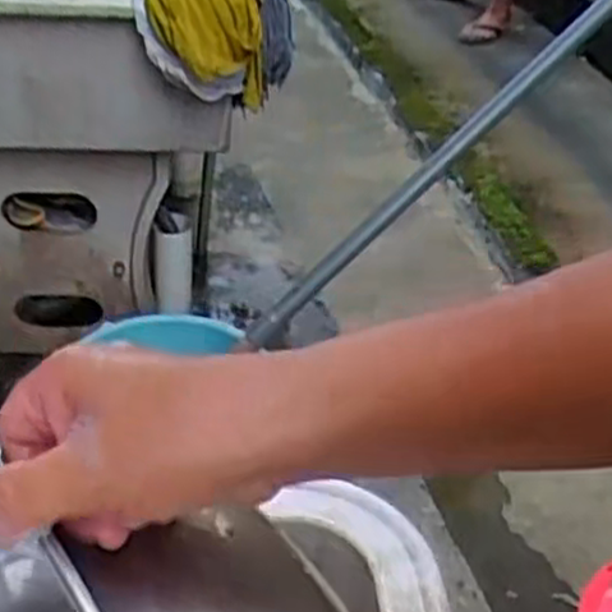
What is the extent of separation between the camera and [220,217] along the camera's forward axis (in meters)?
2.136

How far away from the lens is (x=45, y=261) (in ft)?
5.136

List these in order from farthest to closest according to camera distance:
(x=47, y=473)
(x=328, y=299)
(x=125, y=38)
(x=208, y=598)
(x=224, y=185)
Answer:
(x=224, y=185)
(x=328, y=299)
(x=125, y=38)
(x=208, y=598)
(x=47, y=473)

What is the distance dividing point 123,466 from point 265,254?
1.823 m

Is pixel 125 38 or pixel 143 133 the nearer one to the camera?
pixel 125 38

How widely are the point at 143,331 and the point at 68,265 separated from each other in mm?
243

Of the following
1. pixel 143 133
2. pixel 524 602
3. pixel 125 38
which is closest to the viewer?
pixel 125 38

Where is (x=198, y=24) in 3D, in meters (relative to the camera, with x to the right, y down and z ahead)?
(-0.138, -0.359, 1.232)

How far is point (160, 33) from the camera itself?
1.235 m

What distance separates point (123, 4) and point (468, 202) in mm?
1169

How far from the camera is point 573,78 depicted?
248.6cm

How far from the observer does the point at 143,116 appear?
1341 mm

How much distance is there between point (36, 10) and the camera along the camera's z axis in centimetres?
118.1

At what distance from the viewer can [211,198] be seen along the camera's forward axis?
7.111ft

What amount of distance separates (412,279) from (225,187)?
1.603ft

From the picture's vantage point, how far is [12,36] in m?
1.211

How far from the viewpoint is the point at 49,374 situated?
12.47 inches

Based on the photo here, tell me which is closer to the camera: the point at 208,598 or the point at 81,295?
the point at 208,598

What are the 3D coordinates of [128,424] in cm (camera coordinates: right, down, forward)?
(-5.6, 3.8, 29.8)

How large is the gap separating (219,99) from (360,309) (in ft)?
2.661

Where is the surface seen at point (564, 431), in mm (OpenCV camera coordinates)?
(92, 45, 339)

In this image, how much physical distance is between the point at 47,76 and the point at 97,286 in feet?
1.475

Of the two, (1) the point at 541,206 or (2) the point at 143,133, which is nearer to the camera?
(2) the point at 143,133
